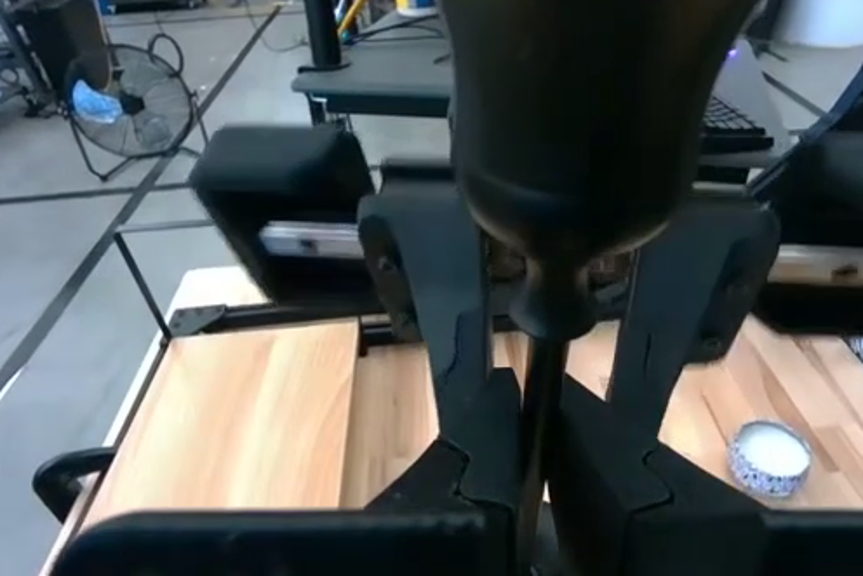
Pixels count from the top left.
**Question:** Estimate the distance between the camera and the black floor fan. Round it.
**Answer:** Somewhere near 280 cm.

